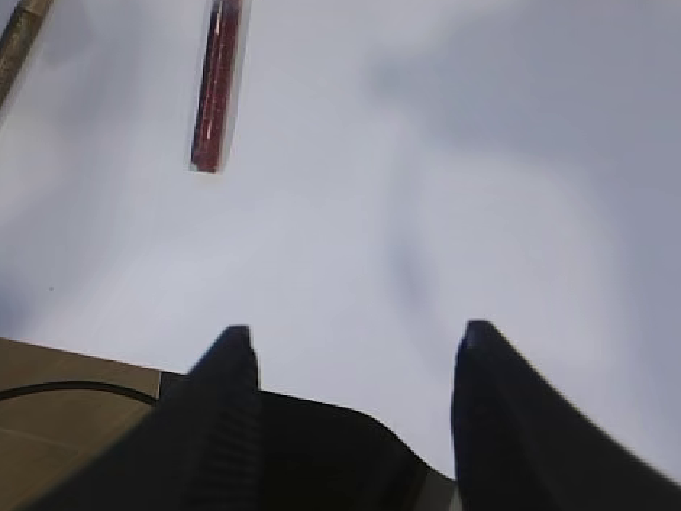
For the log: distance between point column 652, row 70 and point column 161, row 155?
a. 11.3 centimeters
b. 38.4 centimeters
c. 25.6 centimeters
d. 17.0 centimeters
c. 25.6 centimeters
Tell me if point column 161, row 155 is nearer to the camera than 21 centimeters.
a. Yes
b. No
b. No
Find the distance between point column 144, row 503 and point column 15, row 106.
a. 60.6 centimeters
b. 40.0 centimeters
b. 40.0 centimeters
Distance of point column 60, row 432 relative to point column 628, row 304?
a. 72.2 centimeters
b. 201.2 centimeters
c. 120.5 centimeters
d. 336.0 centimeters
c. 120.5 centimeters
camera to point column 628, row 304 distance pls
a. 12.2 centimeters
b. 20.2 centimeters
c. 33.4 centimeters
c. 33.4 centimeters
